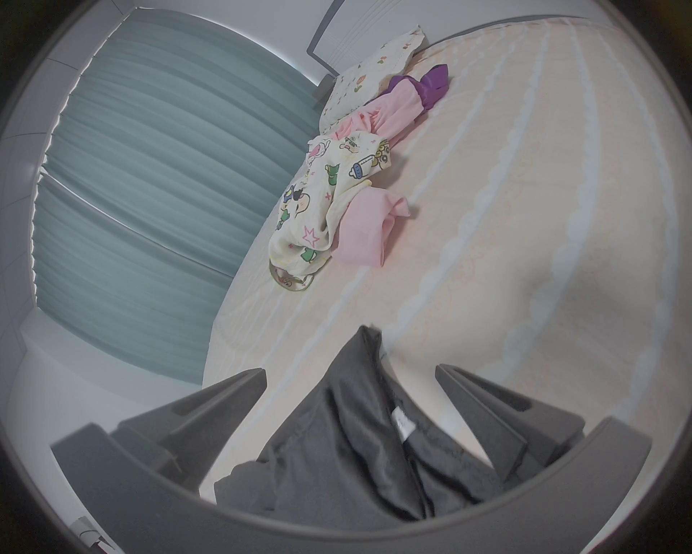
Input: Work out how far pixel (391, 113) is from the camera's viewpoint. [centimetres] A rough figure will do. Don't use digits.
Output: twenty-four centimetres
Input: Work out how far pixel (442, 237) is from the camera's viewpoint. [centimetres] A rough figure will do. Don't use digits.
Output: fifteen centimetres
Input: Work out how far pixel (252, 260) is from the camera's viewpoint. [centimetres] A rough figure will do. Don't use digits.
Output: eighty-six centimetres
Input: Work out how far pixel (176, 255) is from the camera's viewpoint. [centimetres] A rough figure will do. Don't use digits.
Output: one hundred twenty centimetres
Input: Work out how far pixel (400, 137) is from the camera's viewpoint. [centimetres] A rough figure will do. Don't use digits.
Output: twenty-six centimetres
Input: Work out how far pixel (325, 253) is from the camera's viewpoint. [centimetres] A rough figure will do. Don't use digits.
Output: twenty-six centimetres
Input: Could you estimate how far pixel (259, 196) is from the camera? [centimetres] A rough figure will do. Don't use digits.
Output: one hundred thirty-two centimetres
